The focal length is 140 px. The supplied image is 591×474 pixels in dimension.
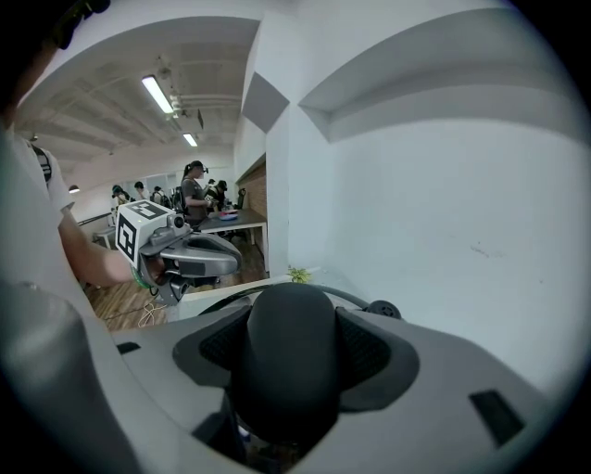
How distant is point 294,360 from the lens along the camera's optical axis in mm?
65

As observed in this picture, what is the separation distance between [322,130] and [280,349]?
0.713m

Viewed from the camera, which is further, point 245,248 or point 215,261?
point 245,248

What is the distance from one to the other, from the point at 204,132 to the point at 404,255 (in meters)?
5.162

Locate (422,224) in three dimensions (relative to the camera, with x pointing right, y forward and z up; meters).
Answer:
(0.327, 0.288, 0.032)

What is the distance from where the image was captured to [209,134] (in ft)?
11.067

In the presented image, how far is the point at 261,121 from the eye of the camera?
657 mm

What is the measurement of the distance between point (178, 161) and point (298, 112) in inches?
203.43

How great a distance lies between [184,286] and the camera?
0.181m

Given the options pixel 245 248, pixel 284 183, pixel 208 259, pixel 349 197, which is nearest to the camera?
pixel 208 259

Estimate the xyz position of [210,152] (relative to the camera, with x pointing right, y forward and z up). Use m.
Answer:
(-2.753, 3.766, 2.760)

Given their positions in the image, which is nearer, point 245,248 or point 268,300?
point 268,300

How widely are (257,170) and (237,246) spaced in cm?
157.5

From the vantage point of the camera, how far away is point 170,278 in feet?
0.533

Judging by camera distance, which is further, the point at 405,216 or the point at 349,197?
the point at 349,197

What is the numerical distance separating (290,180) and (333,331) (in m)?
0.545

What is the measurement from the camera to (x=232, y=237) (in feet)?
10.643

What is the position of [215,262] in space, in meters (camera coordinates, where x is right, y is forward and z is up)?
(-0.096, 0.154, -0.030)

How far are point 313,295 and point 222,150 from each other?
17.552 feet

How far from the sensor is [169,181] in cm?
344.8

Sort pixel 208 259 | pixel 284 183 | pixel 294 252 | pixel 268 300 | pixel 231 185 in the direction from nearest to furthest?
1. pixel 268 300
2. pixel 208 259
3. pixel 284 183
4. pixel 294 252
5. pixel 231 185

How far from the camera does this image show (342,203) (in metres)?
0.553

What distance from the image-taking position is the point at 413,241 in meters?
0.315
